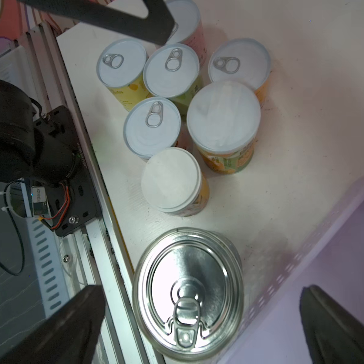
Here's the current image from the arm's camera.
In this image, the big can at <188, 293> sits on the gripper's left.
The small cans at <170, 71> is located 0.252 metres from the end effector's fingertips.
Relative to the camera, the big can at <188, 293> sits at a depth of 0.163 metres.
